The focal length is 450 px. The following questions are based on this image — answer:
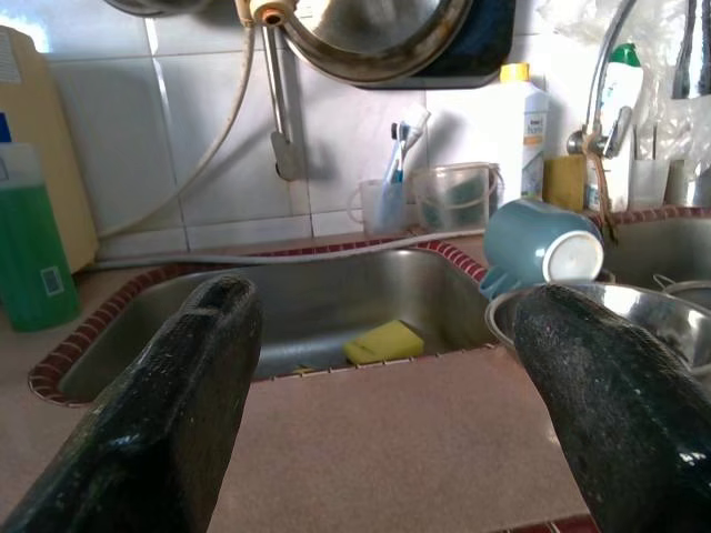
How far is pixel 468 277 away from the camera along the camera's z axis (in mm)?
506

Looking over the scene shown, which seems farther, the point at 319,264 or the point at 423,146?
the point at 423,146

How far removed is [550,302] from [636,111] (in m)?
0.710

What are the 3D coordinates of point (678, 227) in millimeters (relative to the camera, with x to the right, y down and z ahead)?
(493, -61, 689)

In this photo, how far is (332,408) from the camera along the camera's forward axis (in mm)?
271

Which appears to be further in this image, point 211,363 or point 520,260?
point 520,260

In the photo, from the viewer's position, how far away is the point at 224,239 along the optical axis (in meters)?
0.669

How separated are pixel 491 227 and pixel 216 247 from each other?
1.358 ft

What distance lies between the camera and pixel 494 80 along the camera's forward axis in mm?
655

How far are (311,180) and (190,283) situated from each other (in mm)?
229

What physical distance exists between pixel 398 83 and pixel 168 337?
630mm

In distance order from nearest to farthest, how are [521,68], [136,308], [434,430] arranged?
[434,430], [136,308], [521,68]

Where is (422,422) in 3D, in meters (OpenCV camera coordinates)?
(0.035, 0.088, 0.252)

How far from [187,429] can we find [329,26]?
0.595 metres

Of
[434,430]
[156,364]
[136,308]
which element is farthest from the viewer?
[136,308]

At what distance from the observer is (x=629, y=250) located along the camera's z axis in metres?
0.690

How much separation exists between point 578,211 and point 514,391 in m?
0.537

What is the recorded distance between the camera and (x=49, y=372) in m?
0.347

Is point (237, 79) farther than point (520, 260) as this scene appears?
Yes

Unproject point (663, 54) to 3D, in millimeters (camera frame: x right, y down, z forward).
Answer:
(428, -299, 626)

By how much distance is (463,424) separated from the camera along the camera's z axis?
247 mm

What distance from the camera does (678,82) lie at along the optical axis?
533 millimetres

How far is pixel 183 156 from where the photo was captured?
629mm
